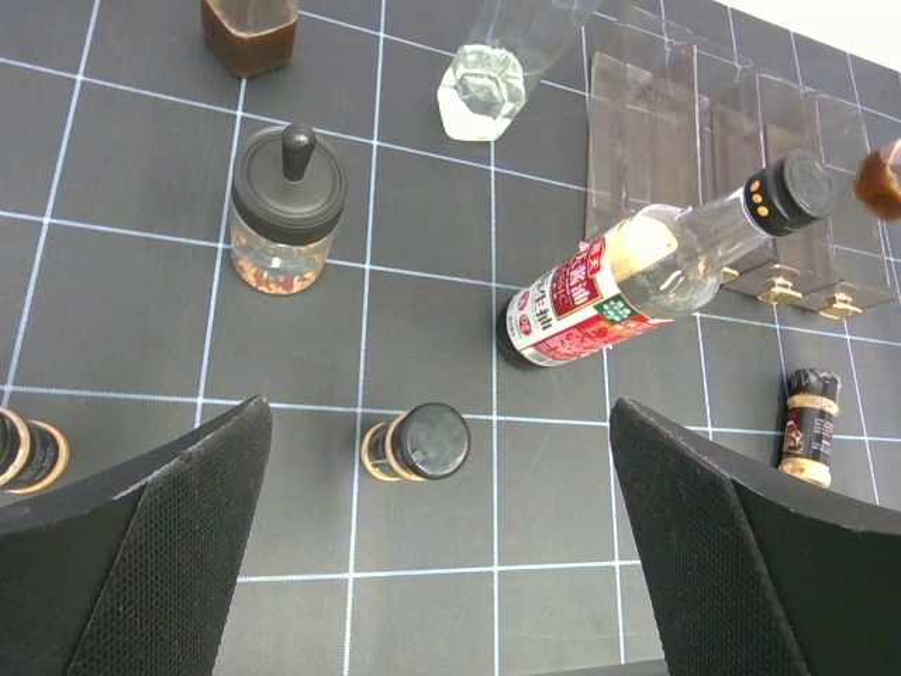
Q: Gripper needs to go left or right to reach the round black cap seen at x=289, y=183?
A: Left
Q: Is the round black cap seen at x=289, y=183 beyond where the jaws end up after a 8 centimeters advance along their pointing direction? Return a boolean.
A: True
